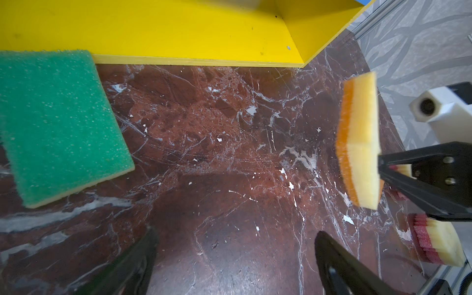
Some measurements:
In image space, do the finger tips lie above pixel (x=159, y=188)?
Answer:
No
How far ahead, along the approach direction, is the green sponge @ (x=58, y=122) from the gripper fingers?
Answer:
About 67 millimetres
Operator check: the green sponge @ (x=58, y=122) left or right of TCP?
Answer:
Left
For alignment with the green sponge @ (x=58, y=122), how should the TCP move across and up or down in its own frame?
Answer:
Left: 139 millimetres, up: 45 millimetres
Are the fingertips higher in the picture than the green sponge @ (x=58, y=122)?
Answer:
No
